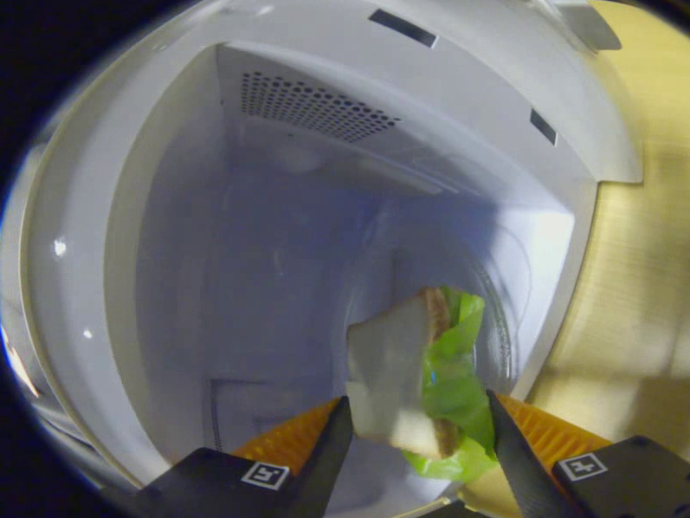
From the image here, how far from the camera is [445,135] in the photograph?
86 mm

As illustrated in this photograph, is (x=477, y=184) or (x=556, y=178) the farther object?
(x=477, y=184)

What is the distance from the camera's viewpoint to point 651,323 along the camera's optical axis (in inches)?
3.25

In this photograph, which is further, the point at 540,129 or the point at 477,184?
the point at 477,184

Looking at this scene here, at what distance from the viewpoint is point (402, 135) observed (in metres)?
0.099

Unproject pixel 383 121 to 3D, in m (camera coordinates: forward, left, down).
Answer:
(0.090, -0.011, -0.057)

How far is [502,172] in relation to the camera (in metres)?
0.101

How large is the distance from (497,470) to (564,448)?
16.9 centimetres

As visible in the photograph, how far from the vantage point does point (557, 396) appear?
12.8 cm

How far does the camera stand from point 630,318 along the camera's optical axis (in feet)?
0.318

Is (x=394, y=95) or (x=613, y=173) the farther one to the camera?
(x=613, y=173)

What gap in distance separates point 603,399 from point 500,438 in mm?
99

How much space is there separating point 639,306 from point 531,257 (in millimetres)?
85

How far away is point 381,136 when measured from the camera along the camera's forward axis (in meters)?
0.106

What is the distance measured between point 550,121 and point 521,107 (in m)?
0.024

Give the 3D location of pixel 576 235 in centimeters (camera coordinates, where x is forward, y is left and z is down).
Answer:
(11.6, -12.8, -2.0)

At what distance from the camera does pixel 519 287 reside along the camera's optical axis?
0.140 meters
